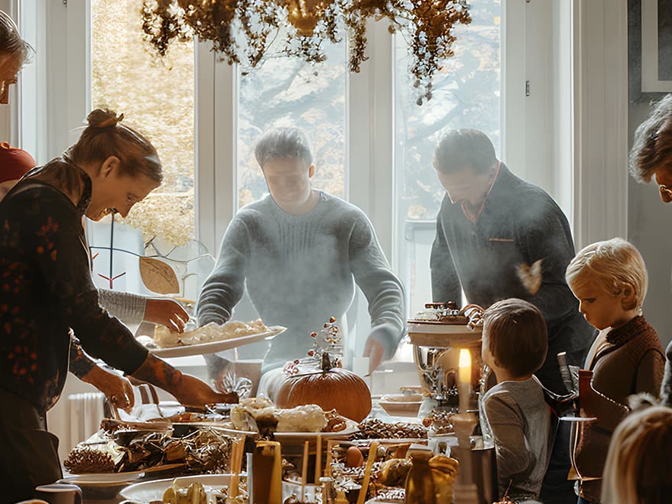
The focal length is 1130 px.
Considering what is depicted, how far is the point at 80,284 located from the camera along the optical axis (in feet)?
8.09

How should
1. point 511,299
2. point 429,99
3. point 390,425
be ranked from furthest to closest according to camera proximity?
point 429,99 → point 511,299 → point 390,425

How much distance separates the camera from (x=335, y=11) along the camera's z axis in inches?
101

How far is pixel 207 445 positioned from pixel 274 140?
1770mm

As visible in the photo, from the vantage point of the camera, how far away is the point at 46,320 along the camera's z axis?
2445mm

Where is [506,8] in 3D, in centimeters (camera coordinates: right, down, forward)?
(62, -89, 432)

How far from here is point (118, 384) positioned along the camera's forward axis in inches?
113

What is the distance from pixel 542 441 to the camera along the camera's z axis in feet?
7.49

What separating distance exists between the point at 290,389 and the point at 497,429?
30.4 inches

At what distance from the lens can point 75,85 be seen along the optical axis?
430cm

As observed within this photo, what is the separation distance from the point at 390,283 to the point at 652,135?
1.87 m

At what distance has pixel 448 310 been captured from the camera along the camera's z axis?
304 centimetres

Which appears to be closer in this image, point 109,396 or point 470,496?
point 470,496

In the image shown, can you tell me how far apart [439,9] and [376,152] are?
181cm

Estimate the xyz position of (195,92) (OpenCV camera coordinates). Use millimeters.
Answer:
(-532, -603, 4299)

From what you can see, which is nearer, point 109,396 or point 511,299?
point 109,396

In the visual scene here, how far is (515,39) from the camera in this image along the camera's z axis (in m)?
4.31

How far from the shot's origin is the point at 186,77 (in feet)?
14.2

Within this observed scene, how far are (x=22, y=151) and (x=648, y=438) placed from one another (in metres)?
2.22

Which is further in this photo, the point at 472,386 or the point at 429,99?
the point at 429,99

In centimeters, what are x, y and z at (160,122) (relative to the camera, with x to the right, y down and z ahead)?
(-67, -50, 431)

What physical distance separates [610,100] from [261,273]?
52.0 inches

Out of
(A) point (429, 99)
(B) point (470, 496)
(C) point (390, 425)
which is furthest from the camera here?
(A) point (429, 99)
